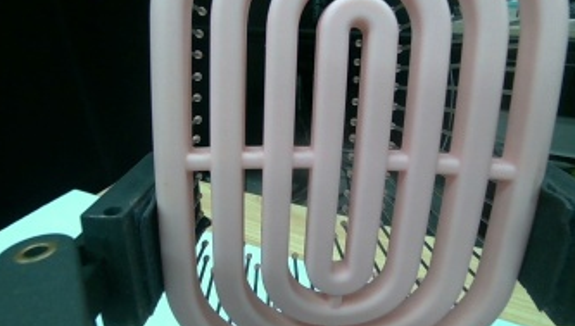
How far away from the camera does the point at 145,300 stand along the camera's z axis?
0.249 ft

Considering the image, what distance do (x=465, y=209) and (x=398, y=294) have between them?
22mm

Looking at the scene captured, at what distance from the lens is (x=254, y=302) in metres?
0.080

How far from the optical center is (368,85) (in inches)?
2.70

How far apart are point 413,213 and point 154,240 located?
5.3 cm

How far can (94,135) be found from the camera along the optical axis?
46.64 inches

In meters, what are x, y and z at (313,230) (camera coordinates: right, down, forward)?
(0.005, 0.013, 0.075)

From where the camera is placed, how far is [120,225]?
6.9cm

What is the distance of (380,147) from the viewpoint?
0.071 metres

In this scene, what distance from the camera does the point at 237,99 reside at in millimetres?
70

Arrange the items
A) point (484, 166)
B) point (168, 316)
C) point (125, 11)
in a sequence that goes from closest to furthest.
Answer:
1. point (484, 166)
2. point (168, 316)
3. point (125, 11)

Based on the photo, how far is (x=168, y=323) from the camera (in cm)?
27.7

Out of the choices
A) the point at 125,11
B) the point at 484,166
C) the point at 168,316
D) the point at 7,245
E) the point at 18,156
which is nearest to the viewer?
the point at 484,166

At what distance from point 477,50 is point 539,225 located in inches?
1.49

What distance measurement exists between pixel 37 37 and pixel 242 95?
118.3 cm

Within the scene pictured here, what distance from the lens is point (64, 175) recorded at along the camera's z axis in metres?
1.134

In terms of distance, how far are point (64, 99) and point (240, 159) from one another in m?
1.210

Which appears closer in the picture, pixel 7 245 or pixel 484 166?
pixel 484 166

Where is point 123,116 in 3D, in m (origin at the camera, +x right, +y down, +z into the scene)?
(-0.537, -0.154, 1.253)

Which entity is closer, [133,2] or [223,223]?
[223,223]

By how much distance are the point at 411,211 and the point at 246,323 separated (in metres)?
0.042

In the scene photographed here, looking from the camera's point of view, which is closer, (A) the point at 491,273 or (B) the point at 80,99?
(A) the point at 491,273

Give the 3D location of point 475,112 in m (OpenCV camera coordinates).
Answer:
(0.036, -0.009, 0.069)
